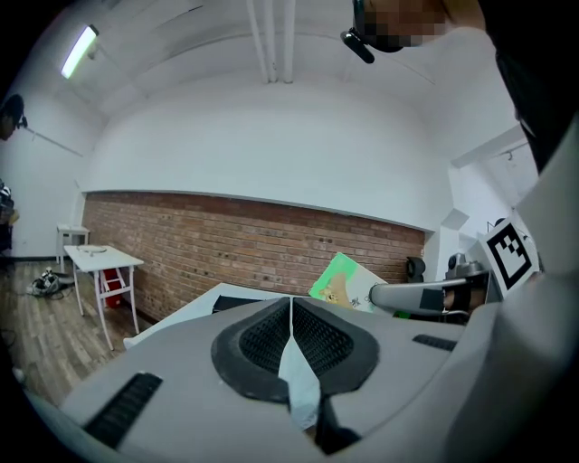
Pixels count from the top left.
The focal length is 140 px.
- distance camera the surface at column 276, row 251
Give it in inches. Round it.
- Around 40 in.
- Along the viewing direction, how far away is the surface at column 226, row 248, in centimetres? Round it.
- Its depth is about 100 cm.
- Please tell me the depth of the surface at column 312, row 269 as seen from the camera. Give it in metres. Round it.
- I'd estimate 1.01 m.
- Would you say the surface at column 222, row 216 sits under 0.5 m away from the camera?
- no
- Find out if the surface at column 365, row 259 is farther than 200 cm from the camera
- no
